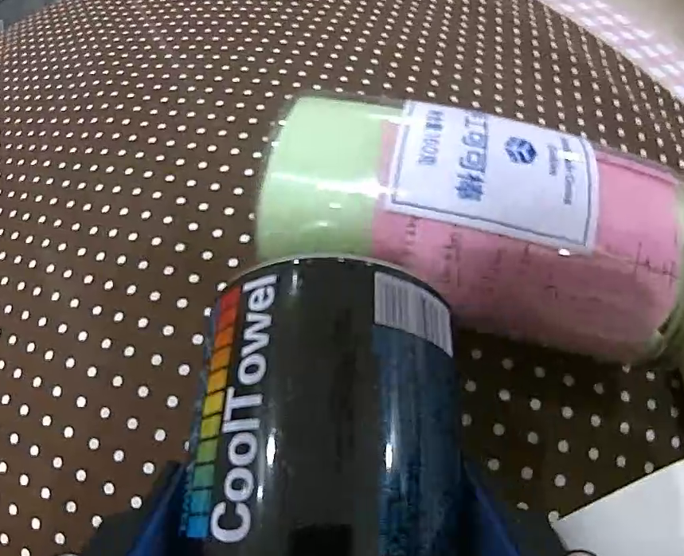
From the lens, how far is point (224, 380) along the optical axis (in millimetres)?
104

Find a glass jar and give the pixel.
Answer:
(484, 225)

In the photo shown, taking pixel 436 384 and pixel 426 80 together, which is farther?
pixel 426 80

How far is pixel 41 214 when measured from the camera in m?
0.208

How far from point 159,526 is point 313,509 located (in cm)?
3.4

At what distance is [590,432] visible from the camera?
0.473 ft

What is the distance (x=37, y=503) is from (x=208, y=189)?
145mm

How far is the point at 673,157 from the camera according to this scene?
22.6 cm

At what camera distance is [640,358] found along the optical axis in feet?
0.416

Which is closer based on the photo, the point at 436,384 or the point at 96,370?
the point at 436,384

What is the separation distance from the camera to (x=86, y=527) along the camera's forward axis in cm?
12.8

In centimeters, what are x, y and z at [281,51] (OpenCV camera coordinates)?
(-3.5, -13.9, 27.6)

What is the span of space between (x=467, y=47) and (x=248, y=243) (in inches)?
7.70

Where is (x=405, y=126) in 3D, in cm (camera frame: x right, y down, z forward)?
(1.8, -4.3, 13.3)

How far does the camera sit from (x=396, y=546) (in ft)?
0.259

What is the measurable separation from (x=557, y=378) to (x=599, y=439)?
26 millimetres

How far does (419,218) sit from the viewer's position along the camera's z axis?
121mm

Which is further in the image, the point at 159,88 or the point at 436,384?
the point at 159,88
